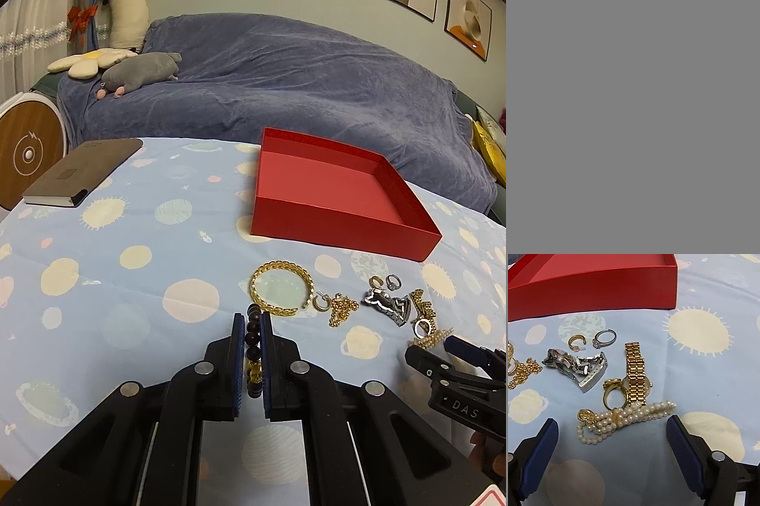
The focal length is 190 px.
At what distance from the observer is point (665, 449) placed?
0.117 meters

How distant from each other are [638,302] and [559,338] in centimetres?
8.9

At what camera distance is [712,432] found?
11.9 centimetres

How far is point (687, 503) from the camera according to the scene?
0.096 m

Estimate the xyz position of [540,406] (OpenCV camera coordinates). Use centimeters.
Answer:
(-7.5, 2.2, 13.9)

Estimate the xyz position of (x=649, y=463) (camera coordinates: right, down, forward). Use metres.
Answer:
(0.011, 0.054, 0.113)

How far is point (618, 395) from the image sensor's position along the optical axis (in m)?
0.140

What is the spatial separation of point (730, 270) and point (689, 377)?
0.698 ft

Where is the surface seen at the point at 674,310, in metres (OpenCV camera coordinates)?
(0.044, -0.071, 0.184)

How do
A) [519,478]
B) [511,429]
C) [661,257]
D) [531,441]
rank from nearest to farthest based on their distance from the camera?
[519,478] < [531,441] < [511,429] < [661,257]

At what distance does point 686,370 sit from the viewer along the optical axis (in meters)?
0.147

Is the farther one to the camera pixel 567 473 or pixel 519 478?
pixel 567 473

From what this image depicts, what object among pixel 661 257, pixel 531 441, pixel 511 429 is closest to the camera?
pixel 531 441

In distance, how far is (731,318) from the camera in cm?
17.3

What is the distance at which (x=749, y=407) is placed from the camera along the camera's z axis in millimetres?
125

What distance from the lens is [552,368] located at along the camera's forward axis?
159 mm

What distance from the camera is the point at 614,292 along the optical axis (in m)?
0.171

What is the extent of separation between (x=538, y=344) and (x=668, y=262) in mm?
186

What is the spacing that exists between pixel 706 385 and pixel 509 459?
0.136m

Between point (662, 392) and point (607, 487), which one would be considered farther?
point (662, 392)

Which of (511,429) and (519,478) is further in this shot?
(511,429)

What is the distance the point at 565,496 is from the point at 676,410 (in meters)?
0.097

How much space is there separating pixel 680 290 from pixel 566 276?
131mm
